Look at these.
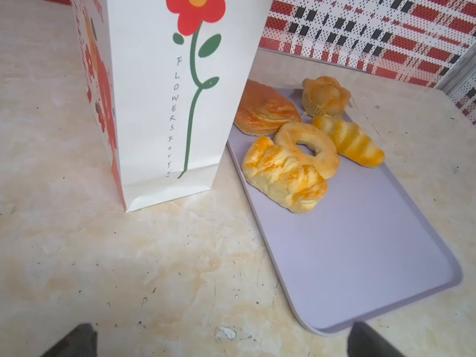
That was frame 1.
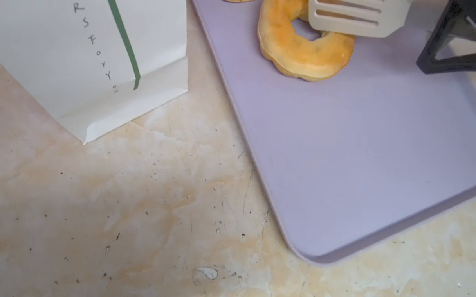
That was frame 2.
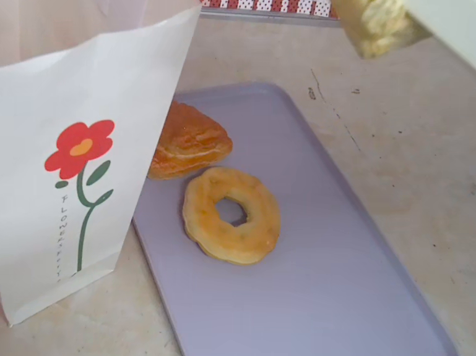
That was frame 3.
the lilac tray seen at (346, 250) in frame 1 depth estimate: 13.2 inches
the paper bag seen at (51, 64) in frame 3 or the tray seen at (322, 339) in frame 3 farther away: the tray
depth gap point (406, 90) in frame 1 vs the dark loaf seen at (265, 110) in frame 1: 12.1 inches
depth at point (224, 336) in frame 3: 15.3 inches
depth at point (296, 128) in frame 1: 16.3 inches
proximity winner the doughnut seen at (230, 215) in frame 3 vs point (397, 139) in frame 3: the doughnut seen at (230, 215) in frame 3
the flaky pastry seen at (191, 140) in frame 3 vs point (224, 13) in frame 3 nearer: the flaky pastry seen at (191, 140) in frame 3
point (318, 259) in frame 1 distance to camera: 12.5 inches
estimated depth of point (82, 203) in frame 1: 10.7 inches
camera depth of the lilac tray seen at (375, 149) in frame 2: 10.7 inches
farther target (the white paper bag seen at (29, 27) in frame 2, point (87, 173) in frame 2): point (87, 173) in frame 2
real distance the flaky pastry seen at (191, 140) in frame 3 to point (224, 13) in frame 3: 12.6 inches
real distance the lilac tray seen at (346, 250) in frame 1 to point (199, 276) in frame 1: 7.6 inches
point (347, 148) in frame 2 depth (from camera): 10.6 inches
